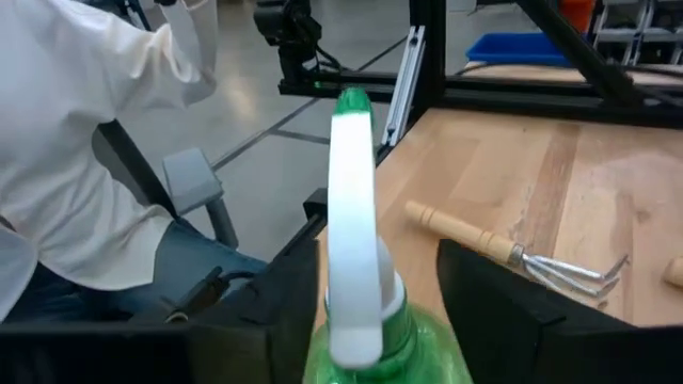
The planar move that aligns the end effector with the green spray bottle is 0.2 in to the left and 0.4 in down.
